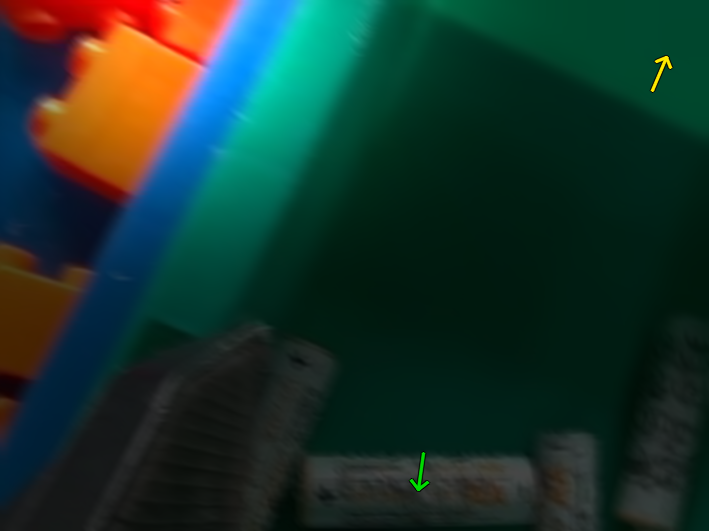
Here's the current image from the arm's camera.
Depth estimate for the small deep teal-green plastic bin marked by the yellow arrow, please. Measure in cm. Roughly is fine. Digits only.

19

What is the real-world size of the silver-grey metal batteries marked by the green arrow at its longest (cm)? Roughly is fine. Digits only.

5

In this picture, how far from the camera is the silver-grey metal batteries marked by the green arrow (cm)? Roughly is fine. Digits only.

17

